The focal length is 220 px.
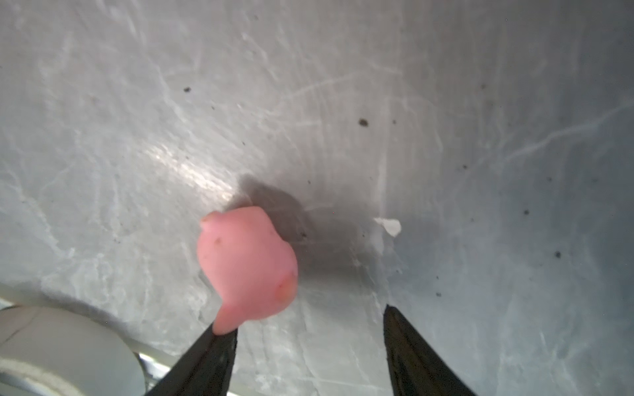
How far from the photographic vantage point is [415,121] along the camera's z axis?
87 millimetres

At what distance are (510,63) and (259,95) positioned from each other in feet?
0.31

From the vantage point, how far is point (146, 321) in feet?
0.38

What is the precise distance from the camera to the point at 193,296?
0.363 feet

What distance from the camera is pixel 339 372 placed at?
0.13 metres

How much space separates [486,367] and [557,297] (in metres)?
0.05

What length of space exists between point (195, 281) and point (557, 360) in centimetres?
20.4

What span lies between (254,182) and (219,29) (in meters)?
0.05

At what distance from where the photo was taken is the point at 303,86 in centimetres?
8.3

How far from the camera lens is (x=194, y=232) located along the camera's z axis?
10.0cm

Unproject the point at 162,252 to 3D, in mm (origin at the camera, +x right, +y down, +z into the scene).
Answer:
(-68, 26, 103)

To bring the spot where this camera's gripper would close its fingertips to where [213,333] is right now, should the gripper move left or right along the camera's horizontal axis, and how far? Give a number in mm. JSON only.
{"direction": "left", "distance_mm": 32}

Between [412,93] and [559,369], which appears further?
[559,369]

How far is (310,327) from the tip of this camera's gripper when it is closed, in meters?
0.03

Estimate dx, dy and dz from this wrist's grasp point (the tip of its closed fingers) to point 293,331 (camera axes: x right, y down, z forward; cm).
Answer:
(-0.8, 2.0, 2.4)

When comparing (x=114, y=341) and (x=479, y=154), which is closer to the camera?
(x=479, y=154)

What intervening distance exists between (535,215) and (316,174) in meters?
0.10

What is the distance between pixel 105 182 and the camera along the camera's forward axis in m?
0.09

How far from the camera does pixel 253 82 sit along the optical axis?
3.23 inches

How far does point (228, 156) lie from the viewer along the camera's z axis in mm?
90

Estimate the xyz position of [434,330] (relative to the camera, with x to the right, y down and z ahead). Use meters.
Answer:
(0.067, 0.070, 0.119)

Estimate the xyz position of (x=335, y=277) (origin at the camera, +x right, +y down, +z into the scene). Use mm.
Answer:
(12, 39, 108)

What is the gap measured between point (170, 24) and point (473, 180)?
12.9cm

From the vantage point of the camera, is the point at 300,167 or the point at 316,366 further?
the point at 316,366

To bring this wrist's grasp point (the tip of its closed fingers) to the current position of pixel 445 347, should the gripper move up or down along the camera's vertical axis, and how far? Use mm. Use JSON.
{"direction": "down", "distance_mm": 31}
